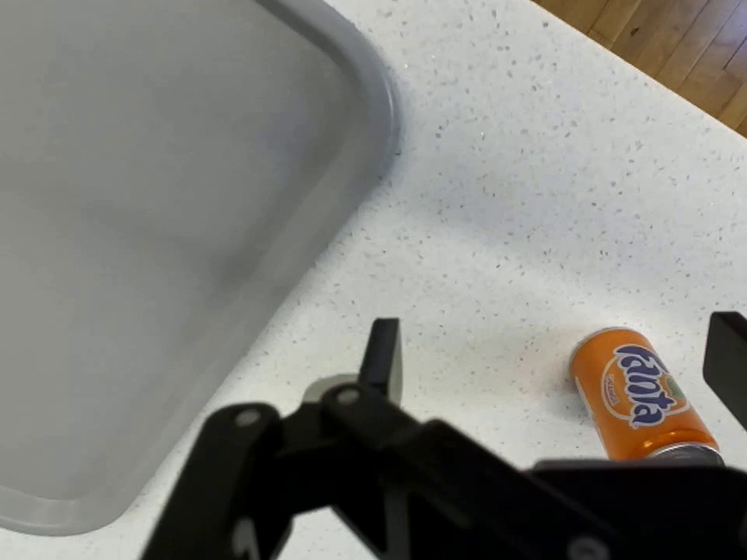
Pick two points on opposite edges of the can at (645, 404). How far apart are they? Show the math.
Actual size ~ 5.4 cm
Opposite edges: (599, 435), (677, 384)
Apparent size = sqrt((677 - 599)**2 + (435 - 384)**2) = 93 px
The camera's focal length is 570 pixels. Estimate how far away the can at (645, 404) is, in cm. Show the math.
Depth = focal length * actual size / apparent size = 570 * 5.4 / 93 = 33.1 cm
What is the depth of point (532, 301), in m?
0.36
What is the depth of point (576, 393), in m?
0.41
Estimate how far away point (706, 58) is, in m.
1.19
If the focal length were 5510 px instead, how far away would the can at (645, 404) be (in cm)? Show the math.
Depth = focal length * actual size / apparent size = 5510 * 5.4 / 93 = 319.9 cm
